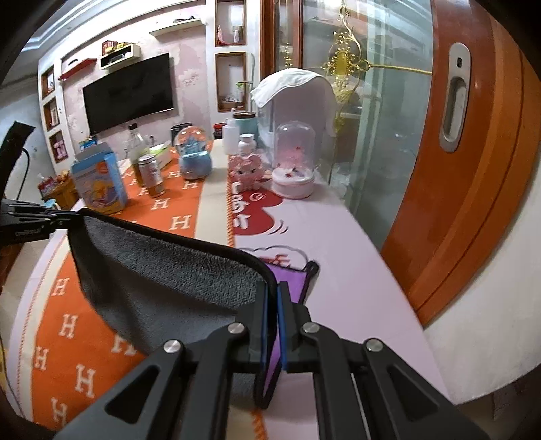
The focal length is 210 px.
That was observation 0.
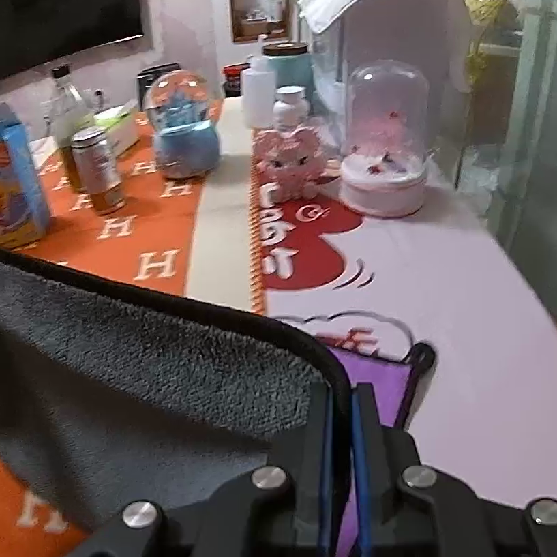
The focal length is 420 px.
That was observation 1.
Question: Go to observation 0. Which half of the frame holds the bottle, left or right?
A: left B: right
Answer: A

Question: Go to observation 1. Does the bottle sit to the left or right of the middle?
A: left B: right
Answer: A

